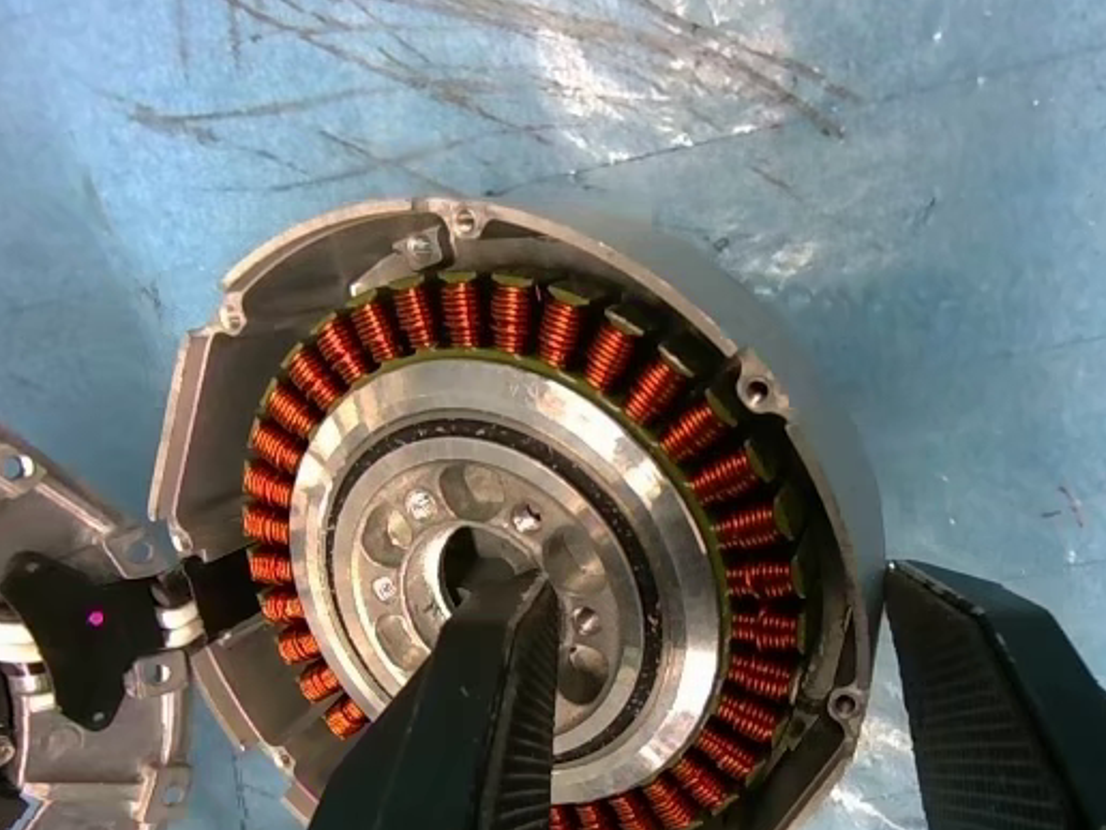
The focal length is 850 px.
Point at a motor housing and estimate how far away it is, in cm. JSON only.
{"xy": [500, 318], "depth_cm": 9.4}
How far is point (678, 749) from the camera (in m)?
0.107
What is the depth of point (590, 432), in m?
0.095
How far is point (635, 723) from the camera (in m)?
0.107
